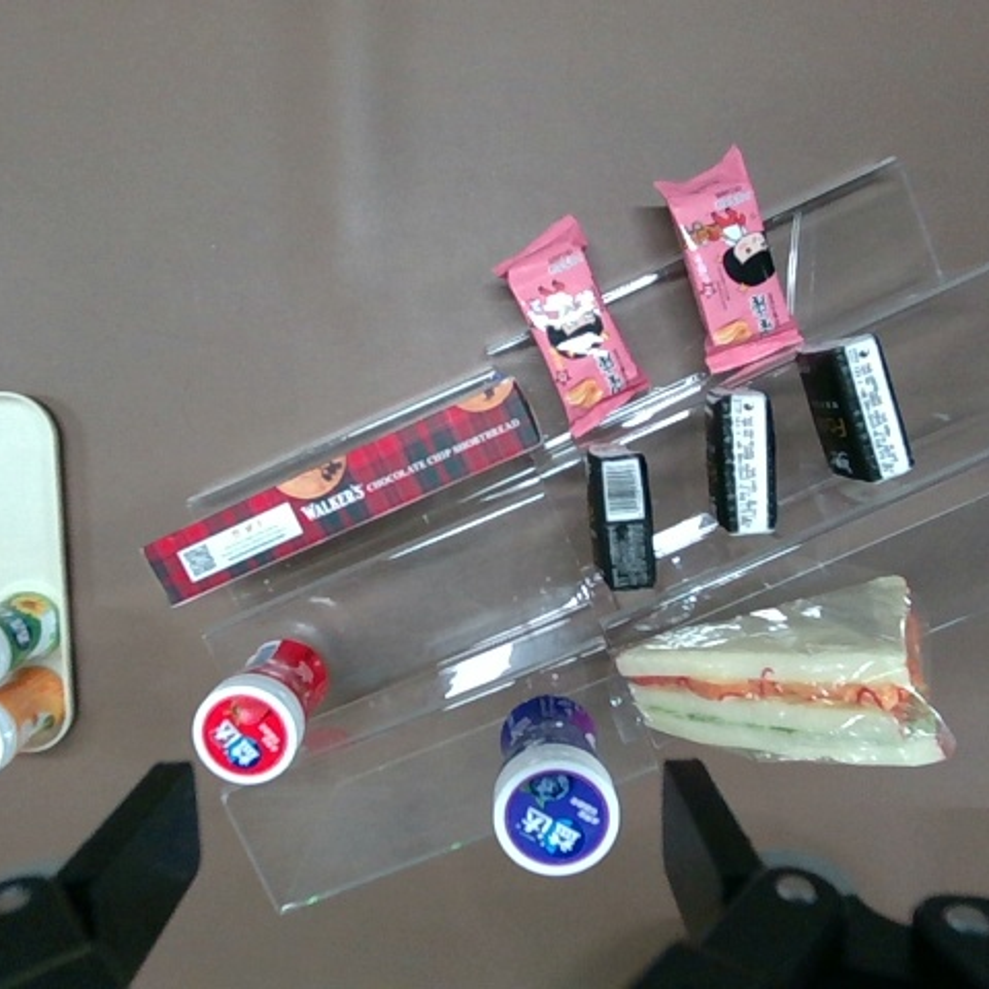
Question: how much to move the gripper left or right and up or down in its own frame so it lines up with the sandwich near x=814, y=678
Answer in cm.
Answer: Move the gripper 14.7 cm to the right and 4.7 cm down.

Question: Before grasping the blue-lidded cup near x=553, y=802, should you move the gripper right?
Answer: yes

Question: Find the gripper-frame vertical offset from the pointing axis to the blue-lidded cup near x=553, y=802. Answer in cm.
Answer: You'd move 10.3 cm down.

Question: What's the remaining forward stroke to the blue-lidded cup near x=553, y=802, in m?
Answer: Still 0.177 m.

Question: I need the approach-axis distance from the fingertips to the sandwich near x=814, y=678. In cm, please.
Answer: Approx. 17.6 cm.

